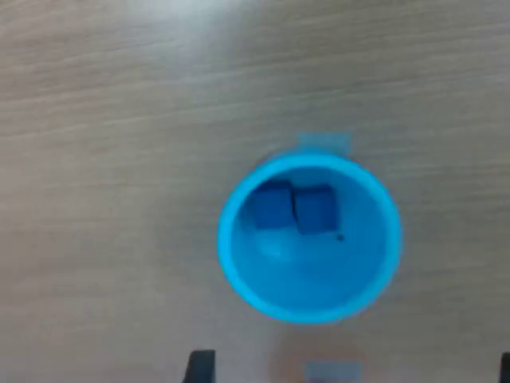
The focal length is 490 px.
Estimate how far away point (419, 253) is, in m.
0.342
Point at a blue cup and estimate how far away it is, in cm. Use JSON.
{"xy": [319, 278], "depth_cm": 31.8}
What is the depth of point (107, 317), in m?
0.372
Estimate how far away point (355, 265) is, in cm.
30.5
